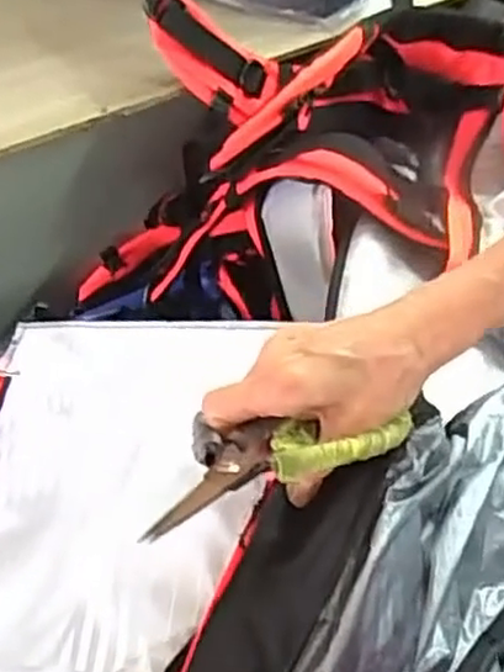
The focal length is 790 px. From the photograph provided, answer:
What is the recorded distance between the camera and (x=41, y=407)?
59.5 centimetres

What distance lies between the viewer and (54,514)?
0.528m

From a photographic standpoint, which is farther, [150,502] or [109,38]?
[109,38]

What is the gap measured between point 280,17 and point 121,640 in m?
0.647

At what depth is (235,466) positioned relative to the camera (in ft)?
1.165

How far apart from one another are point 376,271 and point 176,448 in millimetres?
343

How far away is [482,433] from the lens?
1.660ft

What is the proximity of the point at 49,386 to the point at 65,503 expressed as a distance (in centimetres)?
11.1

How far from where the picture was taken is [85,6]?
0.821 meters

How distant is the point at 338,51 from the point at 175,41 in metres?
0.154

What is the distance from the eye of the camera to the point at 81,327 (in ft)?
2.061

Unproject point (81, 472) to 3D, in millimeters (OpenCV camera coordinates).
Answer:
(-120, 96, 536)

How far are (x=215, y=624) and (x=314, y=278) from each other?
17.71 inches

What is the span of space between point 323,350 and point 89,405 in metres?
0.239

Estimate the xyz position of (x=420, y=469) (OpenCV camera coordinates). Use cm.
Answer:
(8.5, 7.0, 42.3)

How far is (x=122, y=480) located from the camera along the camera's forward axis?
0.507 m

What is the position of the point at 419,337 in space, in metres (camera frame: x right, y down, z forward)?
(0.077, 0.002, 0.390)

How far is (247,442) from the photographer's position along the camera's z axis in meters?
0.392

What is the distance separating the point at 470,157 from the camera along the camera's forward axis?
89.0 centimetres
